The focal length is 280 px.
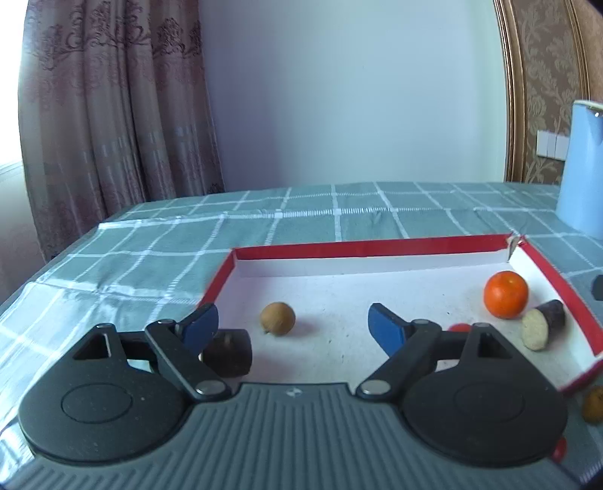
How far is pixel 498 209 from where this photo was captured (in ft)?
1.289

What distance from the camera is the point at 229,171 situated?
4.151 feet

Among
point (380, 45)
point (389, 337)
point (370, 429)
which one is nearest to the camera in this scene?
point (370, 429)

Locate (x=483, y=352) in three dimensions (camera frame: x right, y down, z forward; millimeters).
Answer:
(69, 41, 79)

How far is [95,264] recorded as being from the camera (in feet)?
1.138

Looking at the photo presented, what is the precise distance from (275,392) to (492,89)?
114.5 cm

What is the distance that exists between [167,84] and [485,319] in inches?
47.85

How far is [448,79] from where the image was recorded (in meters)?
0.783

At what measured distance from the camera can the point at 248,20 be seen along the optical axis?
35.73 inches

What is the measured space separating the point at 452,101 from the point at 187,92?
1.064 meters

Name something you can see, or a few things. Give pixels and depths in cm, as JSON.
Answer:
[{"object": "shallow red-rimmed white box", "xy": [361, 251], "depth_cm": 27.0}, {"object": "small brown round fruit", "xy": [277, 319], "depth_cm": 20.4}]

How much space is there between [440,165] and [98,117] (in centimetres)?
117.5

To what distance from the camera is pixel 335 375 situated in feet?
0.564

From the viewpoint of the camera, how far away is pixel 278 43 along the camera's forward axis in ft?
3.046

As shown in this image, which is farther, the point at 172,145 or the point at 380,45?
the point at 172,145

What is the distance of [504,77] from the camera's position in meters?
0.676

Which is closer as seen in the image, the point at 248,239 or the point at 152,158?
the point at 248,239

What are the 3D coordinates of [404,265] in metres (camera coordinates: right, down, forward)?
(0.111, 0.027, 0.267)
